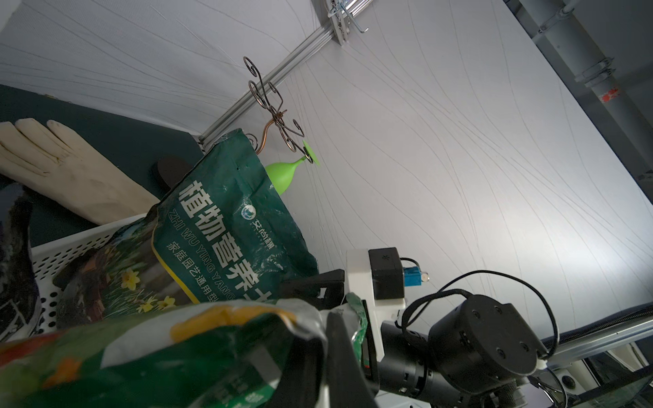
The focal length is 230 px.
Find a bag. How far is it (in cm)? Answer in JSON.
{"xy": [216, 244], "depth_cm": 27.9}
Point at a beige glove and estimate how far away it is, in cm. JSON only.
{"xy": [55, 163], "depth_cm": 37.0}
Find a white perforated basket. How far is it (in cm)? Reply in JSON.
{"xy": [53, 255], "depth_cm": 27.2}
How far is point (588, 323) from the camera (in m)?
0.566
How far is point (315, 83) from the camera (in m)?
0.724
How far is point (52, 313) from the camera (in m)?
0.298
